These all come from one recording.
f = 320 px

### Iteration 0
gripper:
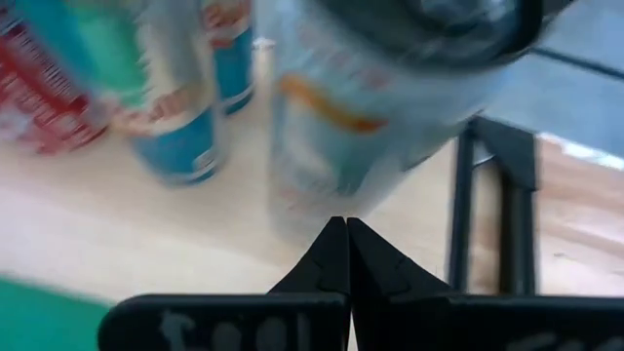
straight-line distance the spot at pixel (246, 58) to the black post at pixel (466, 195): 0.19 metres.

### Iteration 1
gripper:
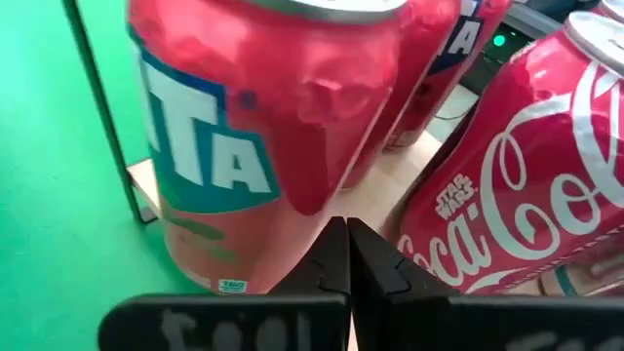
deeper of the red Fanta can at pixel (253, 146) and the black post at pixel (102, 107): The black post.
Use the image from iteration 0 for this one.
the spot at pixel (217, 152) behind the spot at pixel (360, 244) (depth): 0.10 metres.
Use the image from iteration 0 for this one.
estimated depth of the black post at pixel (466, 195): 0.25 metres.
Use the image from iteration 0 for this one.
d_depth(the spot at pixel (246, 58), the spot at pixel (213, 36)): 0.03 metres.
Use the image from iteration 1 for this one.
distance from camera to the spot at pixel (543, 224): 0.10 metres.
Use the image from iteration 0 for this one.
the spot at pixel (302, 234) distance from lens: 0.19 metres.
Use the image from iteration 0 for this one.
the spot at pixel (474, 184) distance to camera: 0.26 metres.
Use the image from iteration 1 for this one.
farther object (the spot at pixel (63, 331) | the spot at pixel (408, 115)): The spot at pixel (408, 115).
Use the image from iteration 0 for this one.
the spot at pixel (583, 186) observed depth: 0.29 metres.
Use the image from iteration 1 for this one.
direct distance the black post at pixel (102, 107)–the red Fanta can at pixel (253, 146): 0.09 metres.
